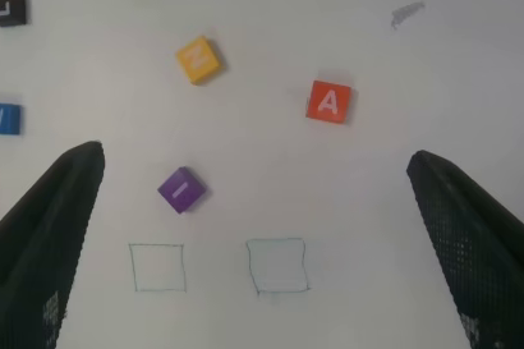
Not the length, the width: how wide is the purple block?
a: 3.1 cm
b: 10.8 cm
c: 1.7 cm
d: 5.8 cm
a: 3.1 cm

